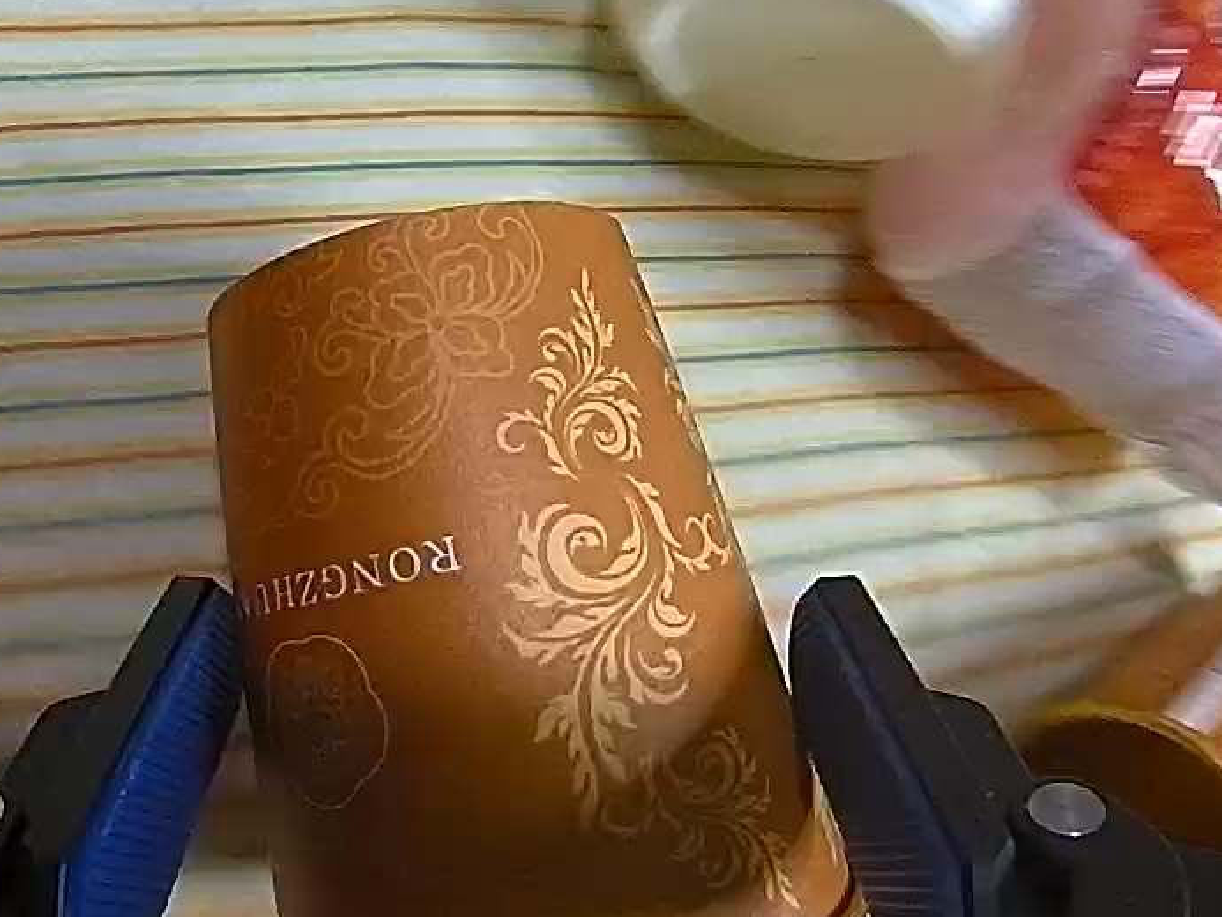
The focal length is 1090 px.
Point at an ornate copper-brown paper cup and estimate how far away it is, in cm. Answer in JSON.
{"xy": [521, 644], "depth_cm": 9.2}
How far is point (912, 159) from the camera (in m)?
0.178
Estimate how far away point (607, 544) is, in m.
0.098
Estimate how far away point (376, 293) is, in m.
0.106
